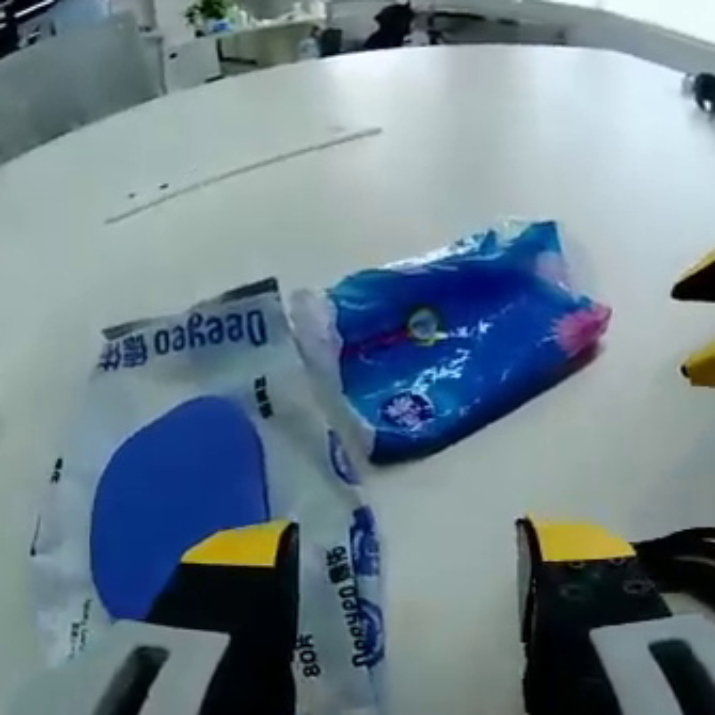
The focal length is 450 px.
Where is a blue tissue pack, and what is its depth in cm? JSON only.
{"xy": [457, 331], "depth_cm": 20.3}
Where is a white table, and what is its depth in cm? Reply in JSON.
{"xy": [521, 171], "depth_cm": 37.0}
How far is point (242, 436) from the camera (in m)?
0.167
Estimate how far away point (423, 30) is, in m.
2.401
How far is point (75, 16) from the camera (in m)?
1.412
